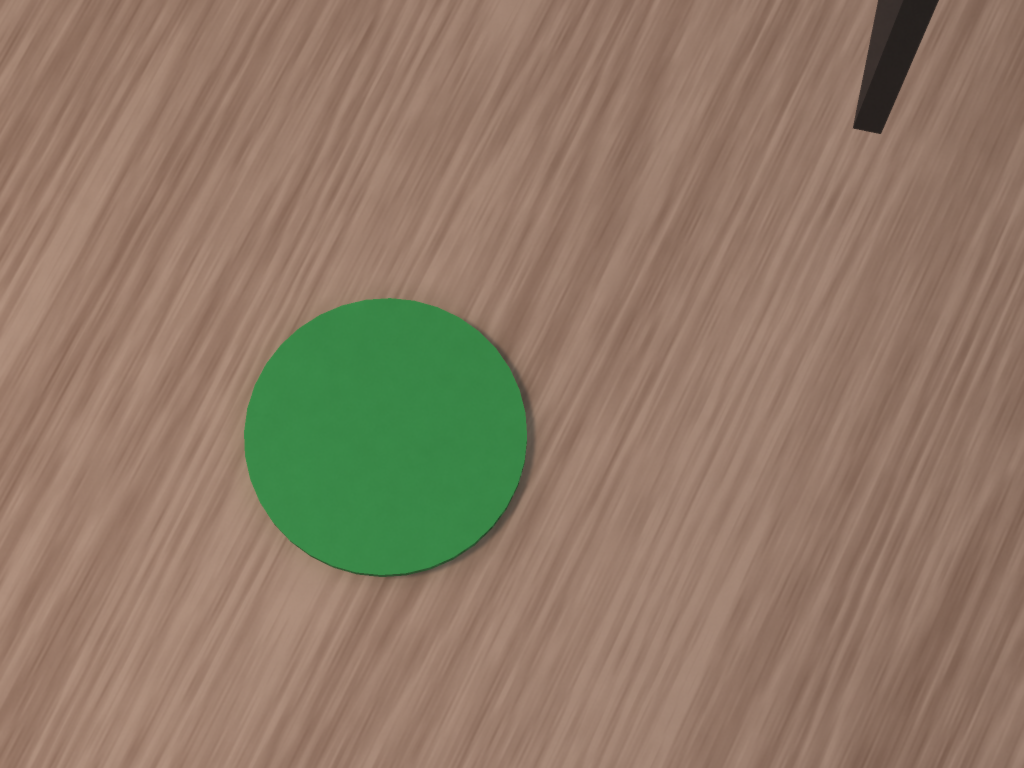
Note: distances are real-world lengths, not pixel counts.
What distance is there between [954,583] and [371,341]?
195mm

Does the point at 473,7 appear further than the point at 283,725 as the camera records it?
Yes

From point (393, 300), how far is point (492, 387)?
4.2cm

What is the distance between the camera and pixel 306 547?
2.338 ft

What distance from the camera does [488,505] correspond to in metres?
0.715

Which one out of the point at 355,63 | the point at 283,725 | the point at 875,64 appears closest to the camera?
the point at 875,64

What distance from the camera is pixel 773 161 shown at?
2.444 ft

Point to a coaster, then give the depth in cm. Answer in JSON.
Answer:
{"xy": [385, 437], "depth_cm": 72.0}

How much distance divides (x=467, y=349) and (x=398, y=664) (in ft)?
0.328

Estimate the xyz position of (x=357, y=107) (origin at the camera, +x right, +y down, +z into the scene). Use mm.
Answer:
(-50, -89, 750)

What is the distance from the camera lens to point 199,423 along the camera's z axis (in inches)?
28.59

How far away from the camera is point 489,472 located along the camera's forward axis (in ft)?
2.355

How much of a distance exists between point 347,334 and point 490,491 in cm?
6.7

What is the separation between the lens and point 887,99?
0.623 metres

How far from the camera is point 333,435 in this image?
72.1 centimetres

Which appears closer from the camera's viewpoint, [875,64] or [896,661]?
[875,64]

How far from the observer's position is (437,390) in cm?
72.4

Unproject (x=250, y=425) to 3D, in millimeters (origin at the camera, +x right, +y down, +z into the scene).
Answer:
(-81, 13, 722)
